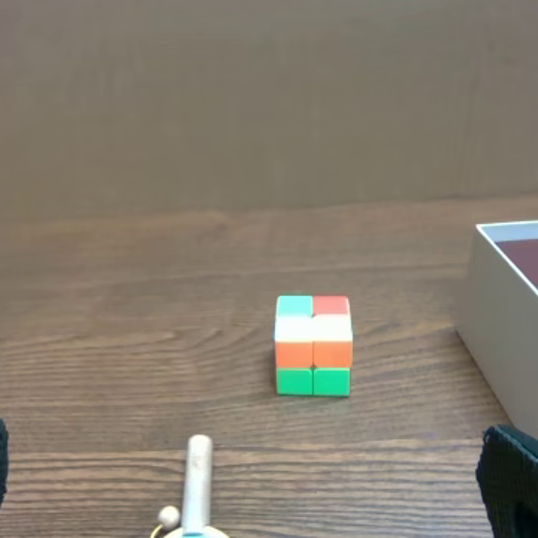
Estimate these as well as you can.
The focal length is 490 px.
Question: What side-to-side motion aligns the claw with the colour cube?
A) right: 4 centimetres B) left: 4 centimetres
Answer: A

